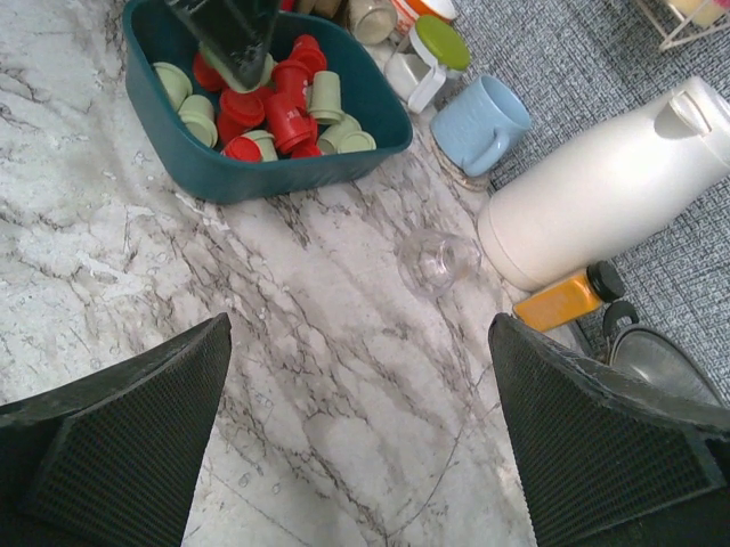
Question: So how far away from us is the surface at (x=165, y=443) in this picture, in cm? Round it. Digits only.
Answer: 10

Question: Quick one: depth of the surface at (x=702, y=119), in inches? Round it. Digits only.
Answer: 15

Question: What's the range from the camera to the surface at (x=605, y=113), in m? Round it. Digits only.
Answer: 0.55

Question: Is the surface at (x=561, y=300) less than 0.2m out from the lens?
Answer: no

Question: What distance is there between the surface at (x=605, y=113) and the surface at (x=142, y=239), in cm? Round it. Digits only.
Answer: 54

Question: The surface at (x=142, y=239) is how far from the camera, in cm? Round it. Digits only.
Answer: 31

